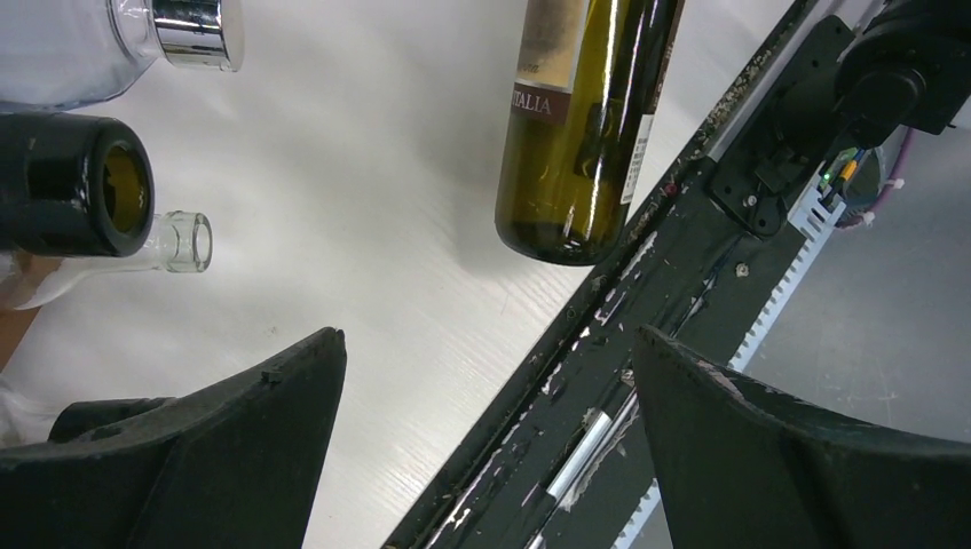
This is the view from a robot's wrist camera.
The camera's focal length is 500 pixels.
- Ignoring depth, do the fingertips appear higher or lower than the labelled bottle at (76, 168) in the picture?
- The fingertips are lower in the picture.
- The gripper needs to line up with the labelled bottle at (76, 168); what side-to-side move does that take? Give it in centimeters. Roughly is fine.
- In the left-right direction, the labelled bottle at (76, 168) is displaced from the claw by 8 cm left.
